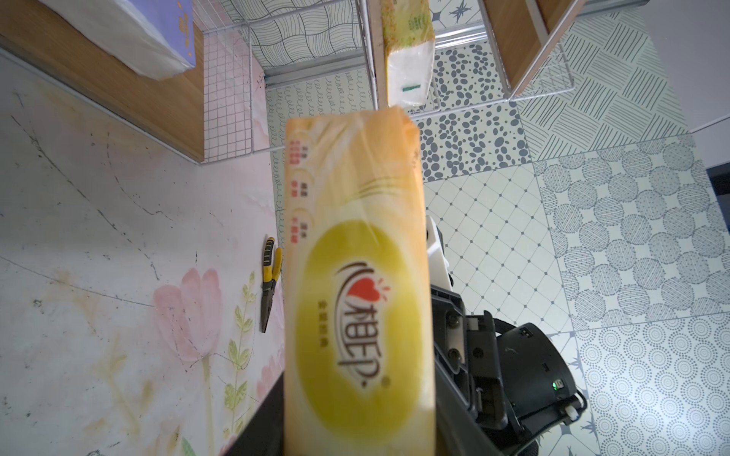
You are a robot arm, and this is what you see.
In camera coordinates, pixel (x=153, y=167) has a depth of 10.7 in.
Pixel (x=60, y=360) lies at roughly 6.9 in from the camera.
Pixel (x=532, y=257) lies at roughly 22.3 in from the camera.
The straight-line distance between pixel (x=532, y=257) and pixel (x=153, y=167) is 26.8 in.
Measured from the camera, pixel (x=315, y=61) is 26.5 in away.
